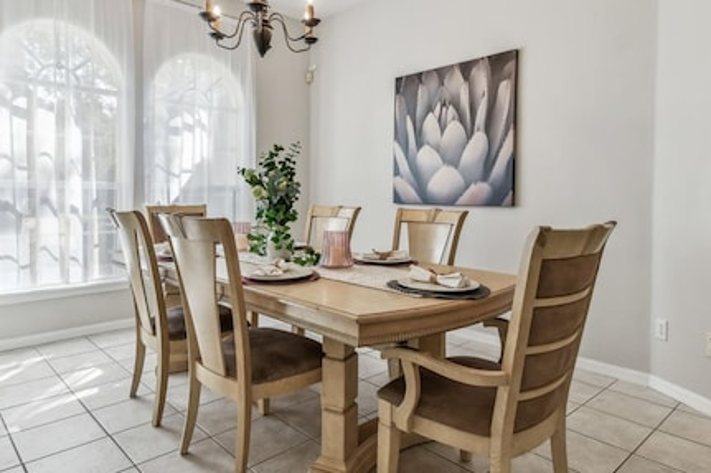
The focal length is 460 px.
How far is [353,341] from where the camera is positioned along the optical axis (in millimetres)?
1415

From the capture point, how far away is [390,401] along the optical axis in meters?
1.60

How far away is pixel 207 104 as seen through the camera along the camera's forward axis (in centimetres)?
398

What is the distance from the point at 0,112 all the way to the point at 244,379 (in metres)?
2.68

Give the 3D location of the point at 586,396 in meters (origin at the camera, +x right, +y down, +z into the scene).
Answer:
(1.27, 0.88, 2.68)

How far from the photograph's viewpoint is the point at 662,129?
8.56 ft

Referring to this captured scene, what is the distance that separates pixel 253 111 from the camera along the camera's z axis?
4.28 meters

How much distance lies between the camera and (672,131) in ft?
8.39

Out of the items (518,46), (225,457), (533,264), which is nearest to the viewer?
(533,264)

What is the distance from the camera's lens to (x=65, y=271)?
10.8 ft

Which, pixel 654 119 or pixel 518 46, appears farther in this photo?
pixel 518 46

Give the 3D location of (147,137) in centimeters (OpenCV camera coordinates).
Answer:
(-169, -81, 366)

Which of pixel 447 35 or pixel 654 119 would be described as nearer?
pixel 654 119

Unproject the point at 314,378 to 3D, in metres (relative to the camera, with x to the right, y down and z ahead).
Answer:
(-0.16, 0.55, 1.85)

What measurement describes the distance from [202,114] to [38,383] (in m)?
2.35

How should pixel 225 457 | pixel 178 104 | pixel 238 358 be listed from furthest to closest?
pixel 178 104
pixel 225 457
pixel 238 358

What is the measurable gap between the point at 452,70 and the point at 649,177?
1.58m

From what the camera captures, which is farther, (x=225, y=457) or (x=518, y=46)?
(x=518, y=46)

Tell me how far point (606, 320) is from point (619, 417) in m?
0.70

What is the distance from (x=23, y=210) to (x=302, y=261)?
2.26 metres

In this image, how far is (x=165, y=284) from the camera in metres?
2.48

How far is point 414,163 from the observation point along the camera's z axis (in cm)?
385

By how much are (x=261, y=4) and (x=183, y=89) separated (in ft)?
6.83
